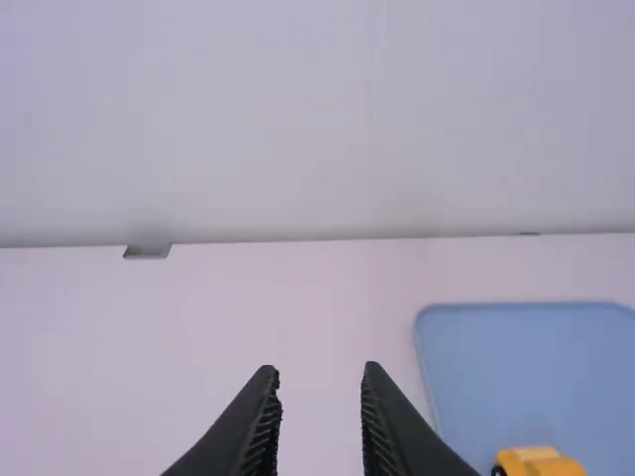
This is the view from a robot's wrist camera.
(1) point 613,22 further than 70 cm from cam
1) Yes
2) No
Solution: 2
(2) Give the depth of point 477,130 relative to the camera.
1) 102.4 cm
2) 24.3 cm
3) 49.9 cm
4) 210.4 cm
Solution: 3
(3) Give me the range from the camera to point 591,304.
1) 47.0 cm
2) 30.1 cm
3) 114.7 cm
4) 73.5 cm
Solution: 1
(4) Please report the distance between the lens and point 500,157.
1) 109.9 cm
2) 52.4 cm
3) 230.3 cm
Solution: 2
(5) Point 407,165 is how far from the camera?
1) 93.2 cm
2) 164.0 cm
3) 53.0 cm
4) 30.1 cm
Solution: 3
